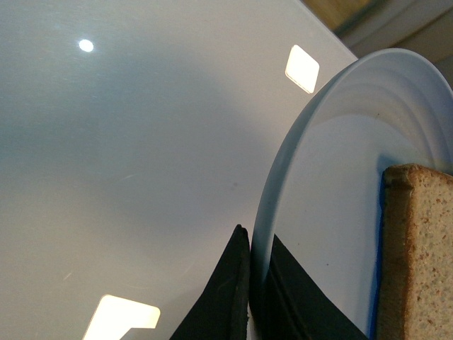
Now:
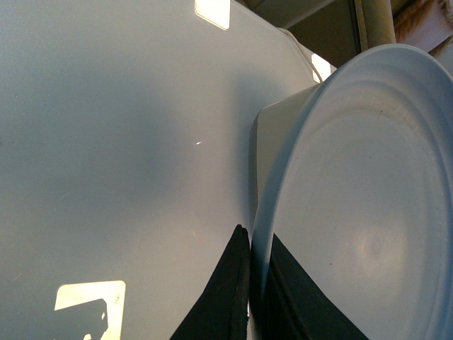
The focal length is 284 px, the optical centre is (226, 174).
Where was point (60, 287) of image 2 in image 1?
hidden
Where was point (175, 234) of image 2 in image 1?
hidden
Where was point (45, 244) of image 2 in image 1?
hidden
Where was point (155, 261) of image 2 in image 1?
hidden
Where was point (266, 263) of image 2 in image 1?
on the gripper
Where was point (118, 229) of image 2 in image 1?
hidden
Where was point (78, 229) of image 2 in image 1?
hidden
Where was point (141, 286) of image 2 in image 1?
out of view
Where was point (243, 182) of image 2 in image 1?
hidden
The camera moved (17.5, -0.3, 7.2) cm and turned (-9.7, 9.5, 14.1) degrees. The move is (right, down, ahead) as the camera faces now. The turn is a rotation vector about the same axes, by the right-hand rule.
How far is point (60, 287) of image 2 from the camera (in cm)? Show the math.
In image 1: hidden, so can't triangulate
Depth by eye ≈ 28.2 cm
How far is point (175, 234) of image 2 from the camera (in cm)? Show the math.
In image 1: hidden, so can't triangulate
Depth by eye ≈ 37.3 cm
